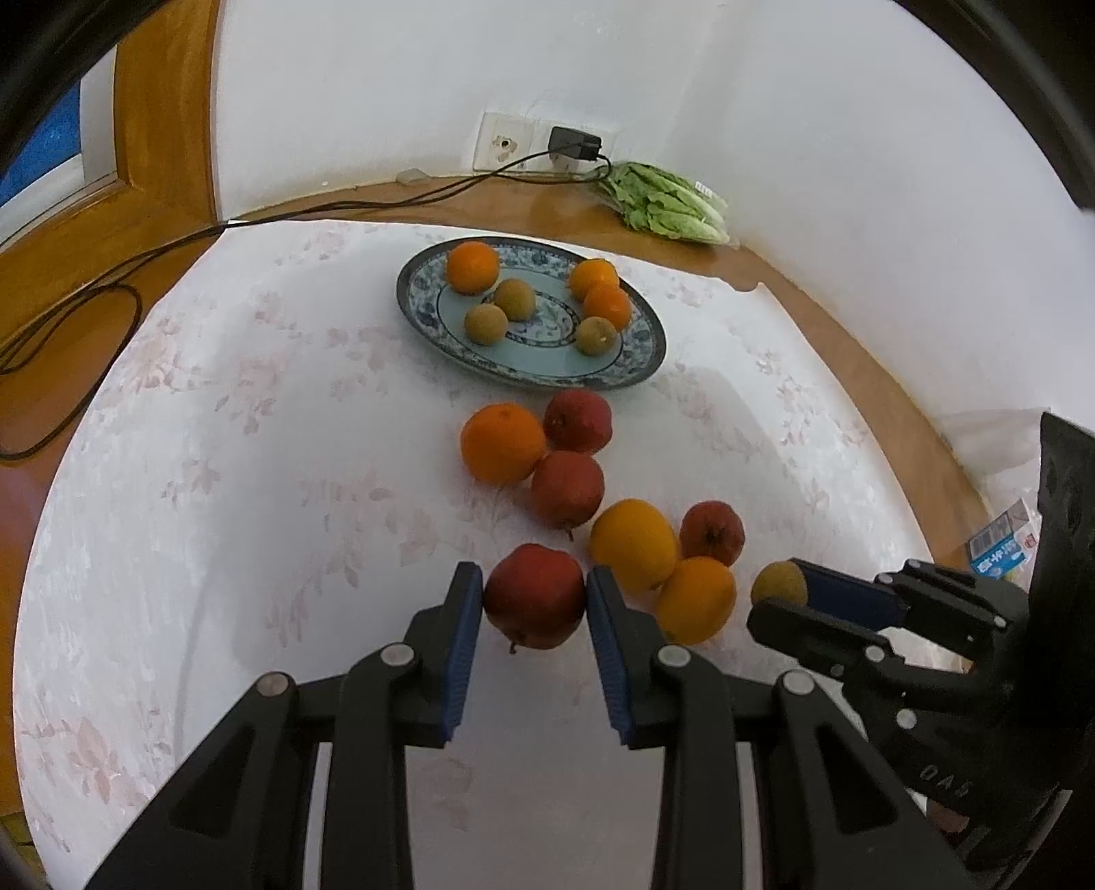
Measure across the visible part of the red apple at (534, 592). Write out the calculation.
True size ~ 3.1 cm
Edges: (531, 648), (537, 544)
Apparent size = sqrt((537 - 531)**2 + (648 - 544)**2) = 104 px
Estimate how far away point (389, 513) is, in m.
0.163
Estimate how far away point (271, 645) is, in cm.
12.0
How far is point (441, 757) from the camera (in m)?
0.115
